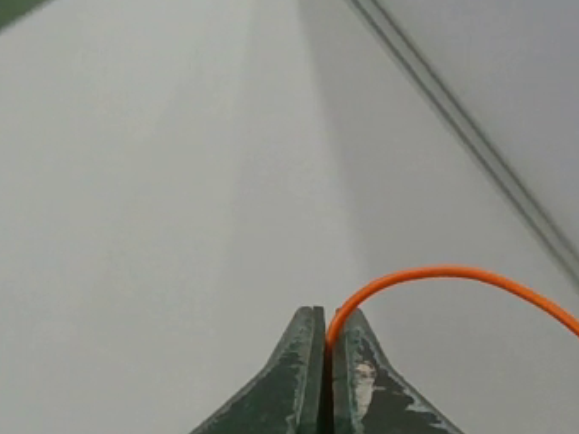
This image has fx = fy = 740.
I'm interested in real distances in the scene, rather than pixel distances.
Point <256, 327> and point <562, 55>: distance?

19.8in

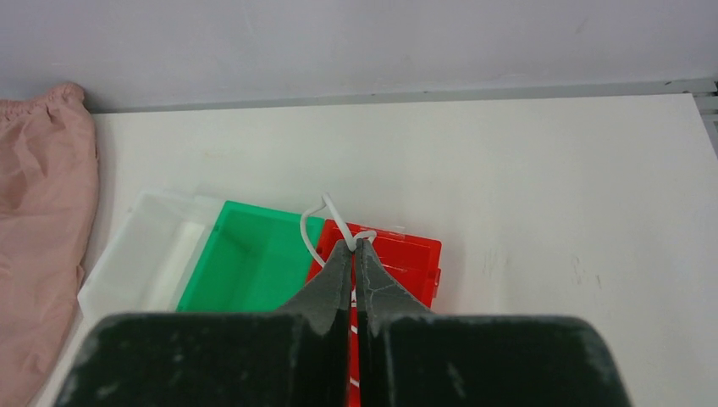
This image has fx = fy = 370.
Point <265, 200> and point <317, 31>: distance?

9.2in

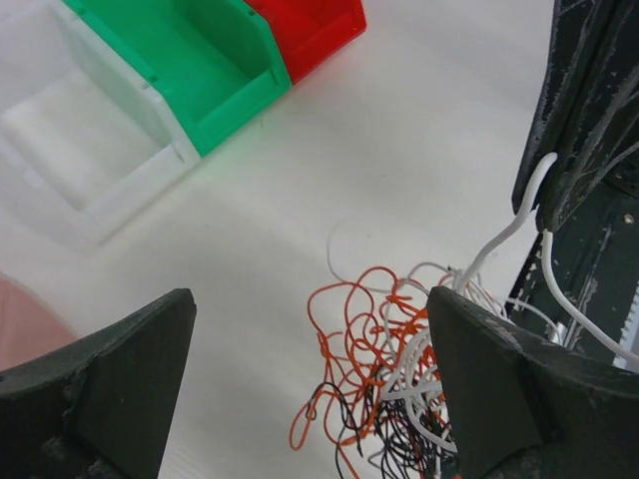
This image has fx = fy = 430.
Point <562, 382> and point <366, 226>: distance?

14.3in

